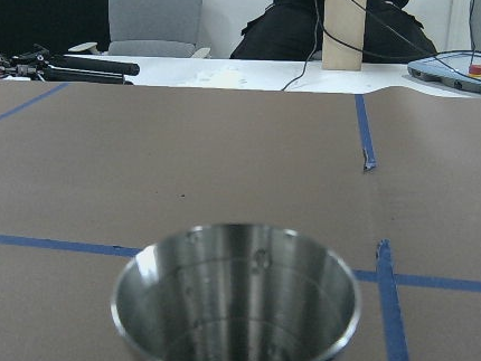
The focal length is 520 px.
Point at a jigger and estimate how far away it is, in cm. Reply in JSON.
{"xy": [235, 315], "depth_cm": 12.2}
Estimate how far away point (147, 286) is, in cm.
11.3
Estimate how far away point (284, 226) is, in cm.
35.6
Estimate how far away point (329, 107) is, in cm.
61.7
